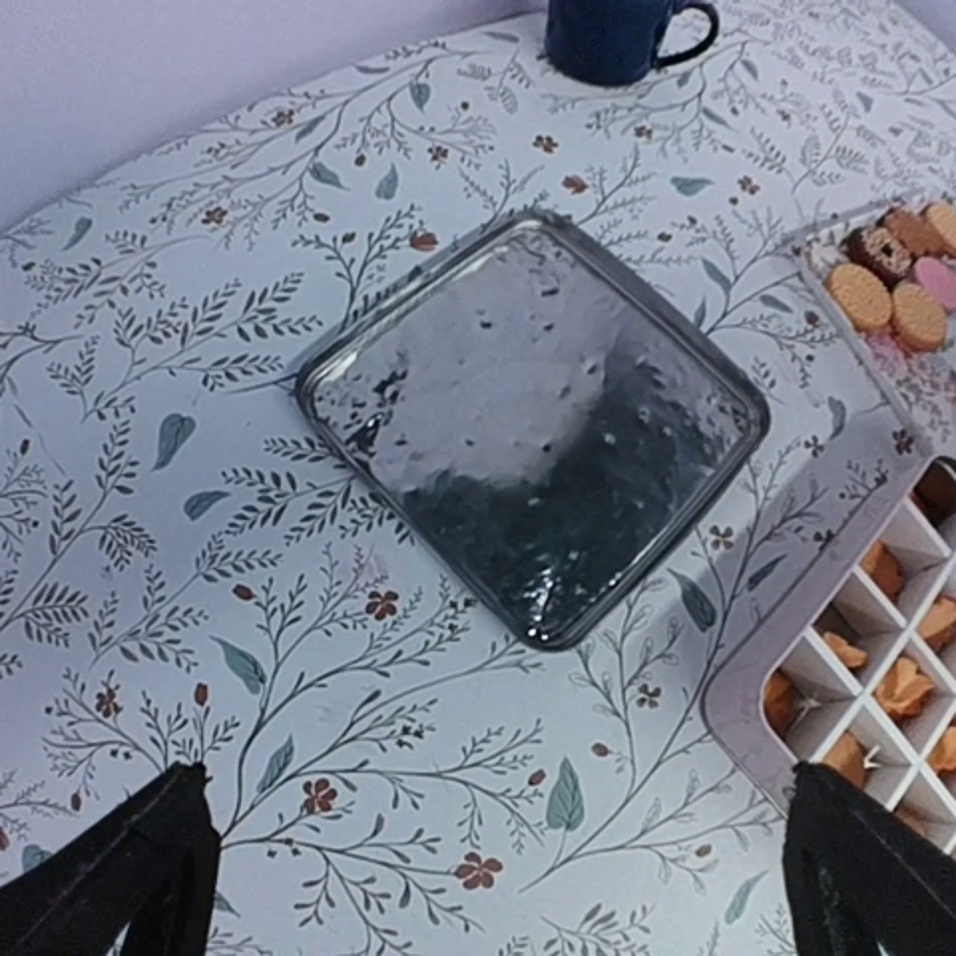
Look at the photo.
What forward advance puts the fingertips level with the tray near (923, 542)? (in m) No need to be exact.
0.18 m

Fingertips to the square shiny metal lid: how far? (in m) No need to be exact.
0.25 m

How far would the fingers have to move in a straight line to touch the cookie near (859, 293)? (in m) No need to be exact.
0.40 m

Which way to the tray near (923, 542) from the tool tip, left or right?
Right

